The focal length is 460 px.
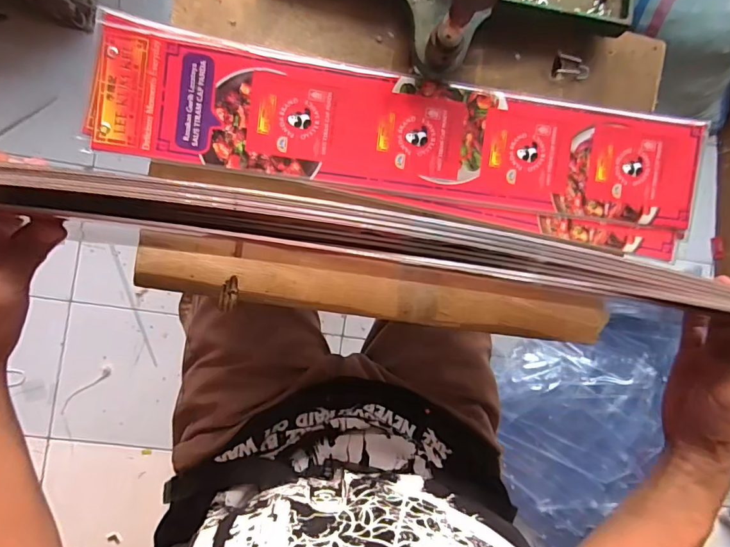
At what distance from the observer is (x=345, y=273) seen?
433 millimetres

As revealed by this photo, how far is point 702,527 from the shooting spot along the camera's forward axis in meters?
0.365

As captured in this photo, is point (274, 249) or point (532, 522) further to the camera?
point (532, 522)

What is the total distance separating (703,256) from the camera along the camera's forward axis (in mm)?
1266

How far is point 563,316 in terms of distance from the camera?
18.26 inches

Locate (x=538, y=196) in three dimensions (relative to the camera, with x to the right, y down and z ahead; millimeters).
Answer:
(166, -73, 441)

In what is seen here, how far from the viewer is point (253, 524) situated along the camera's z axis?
27.1cm

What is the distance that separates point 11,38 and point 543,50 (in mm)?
1265

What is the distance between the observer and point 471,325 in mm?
456

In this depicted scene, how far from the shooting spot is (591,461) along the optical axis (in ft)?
3.639

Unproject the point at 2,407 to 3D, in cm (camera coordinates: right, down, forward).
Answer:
(-24.1, 8.9, 30.9)

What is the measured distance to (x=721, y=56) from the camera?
39.92 inches

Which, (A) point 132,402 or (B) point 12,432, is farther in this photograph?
(A) point 132,402

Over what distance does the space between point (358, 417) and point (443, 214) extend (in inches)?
8.28

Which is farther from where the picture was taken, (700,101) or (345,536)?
(700,101)

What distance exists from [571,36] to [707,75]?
2.818ft

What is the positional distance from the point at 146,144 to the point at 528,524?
3.747ft

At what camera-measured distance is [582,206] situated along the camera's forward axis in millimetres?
446

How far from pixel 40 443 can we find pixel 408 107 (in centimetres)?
110.6

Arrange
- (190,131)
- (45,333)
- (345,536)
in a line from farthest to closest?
1. (45,333)
2. (190,131)
3. (345,536)

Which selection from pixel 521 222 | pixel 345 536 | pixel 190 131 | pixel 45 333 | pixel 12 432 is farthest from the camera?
pixel 45 333

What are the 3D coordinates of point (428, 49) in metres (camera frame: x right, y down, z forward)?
(0.055, -0.194, 0.399)

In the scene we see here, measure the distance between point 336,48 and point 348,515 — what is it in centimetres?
38.6
